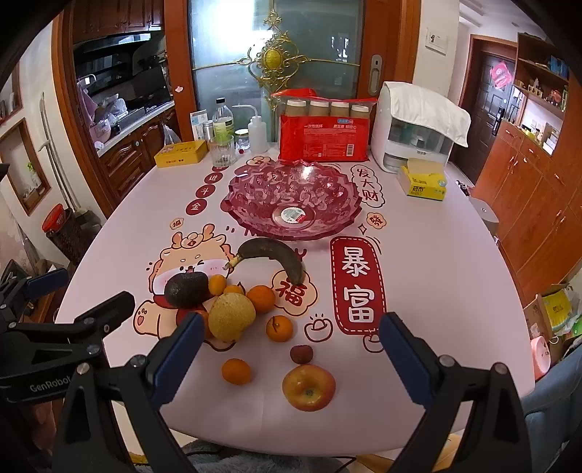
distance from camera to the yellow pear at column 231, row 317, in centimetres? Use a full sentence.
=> The estimated depth of the yellow pear at column 231, row 317 from the camera is 27.0 centimetres.
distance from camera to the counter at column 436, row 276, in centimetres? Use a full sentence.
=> The estimated depth of the counter at column 436, row 276 from the camera is 39.1 centimetres.
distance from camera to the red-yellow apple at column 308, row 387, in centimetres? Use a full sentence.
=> The estimated depth of the red-yellow apple at column 308, row 387 from the camera is 22.7 centimetres.
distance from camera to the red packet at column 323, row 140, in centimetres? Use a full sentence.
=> The estimated depth of the red packet at column 323, row 140 from the camera is 60.2 centimetres.
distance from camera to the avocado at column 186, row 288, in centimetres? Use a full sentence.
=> The estimated depth of the avocado at column 186, row 288 from the camera is 32.1 centimetres.
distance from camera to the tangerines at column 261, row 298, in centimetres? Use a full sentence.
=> The estimated depth of the tangerines at column 261, row 298 from the camera is 32.4 centimetres.
